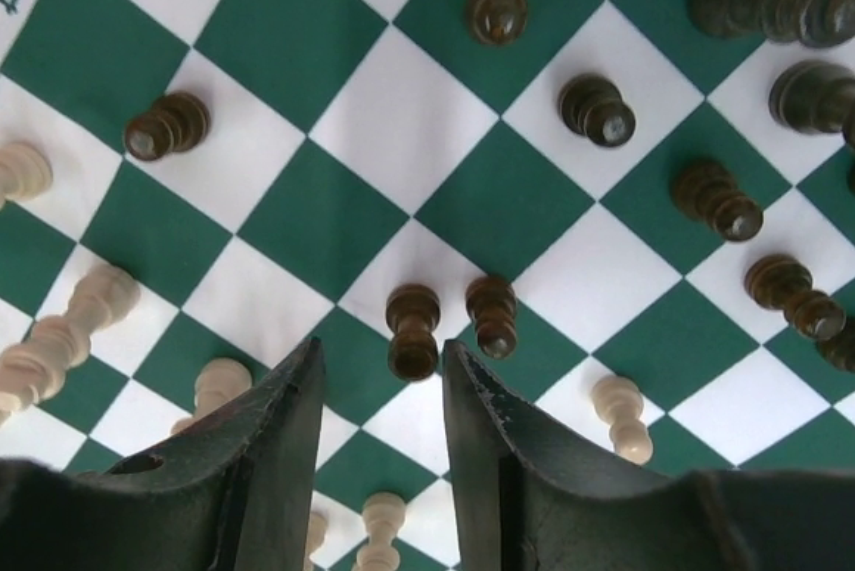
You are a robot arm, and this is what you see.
Query: If someone slid the board at (384, 151) over to the dark pawn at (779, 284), would it travel up or down in the frame?
Result: down
Query: On the image's horizontal axis, does the board at (384, 151) fall left or right of the dark pawn?
Result: left
